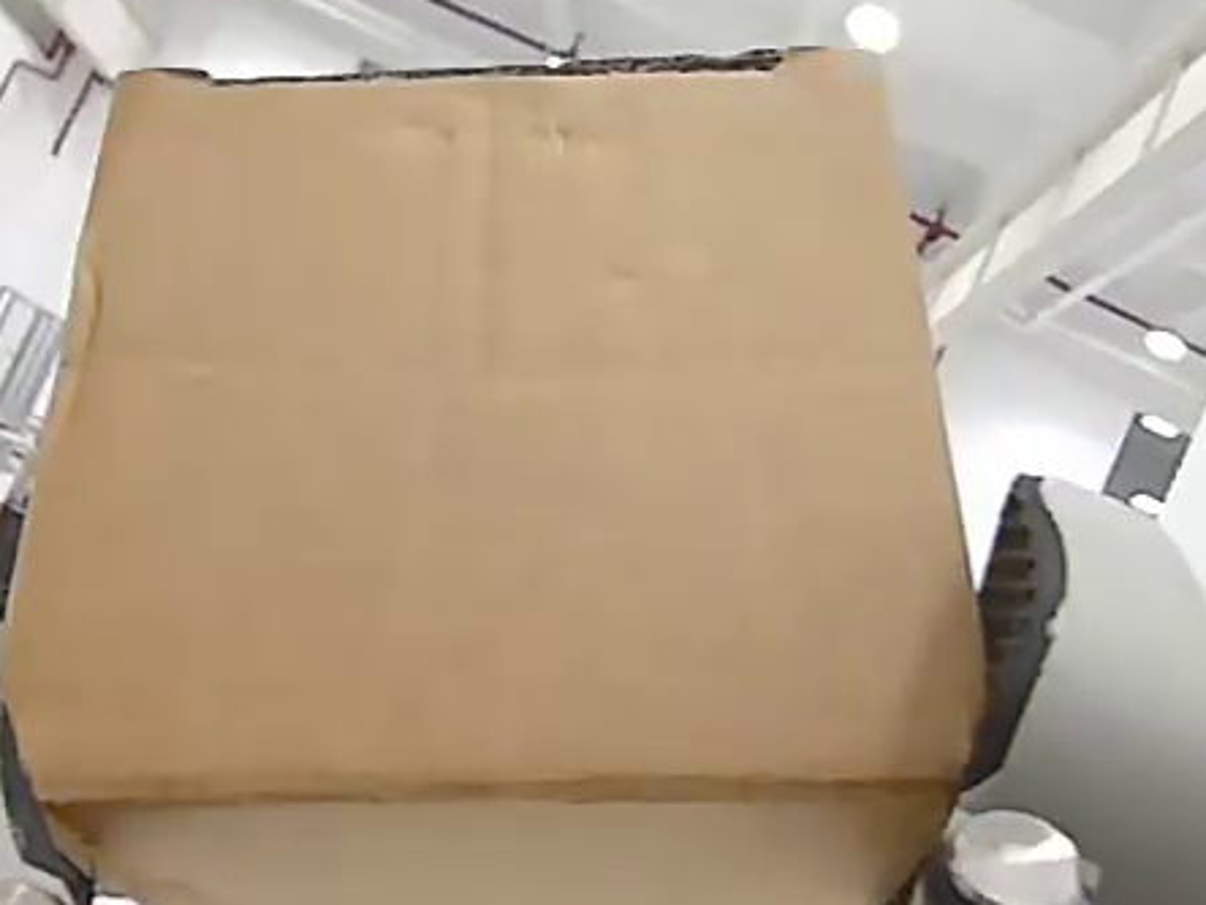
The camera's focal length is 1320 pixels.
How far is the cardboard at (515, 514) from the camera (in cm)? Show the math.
Real size ≈ 7.5 cm
Endpoints: (31, 521), (955, 508)
Apparent size = √((955 − 31)² + (521 − 508)²) = 924 px
Depth = focal length × real size / apparent size = 1320 × 7.5 / 924 = 10.7 cm
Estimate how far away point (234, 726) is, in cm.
10.0
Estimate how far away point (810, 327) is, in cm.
11.3
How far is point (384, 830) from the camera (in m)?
0.101
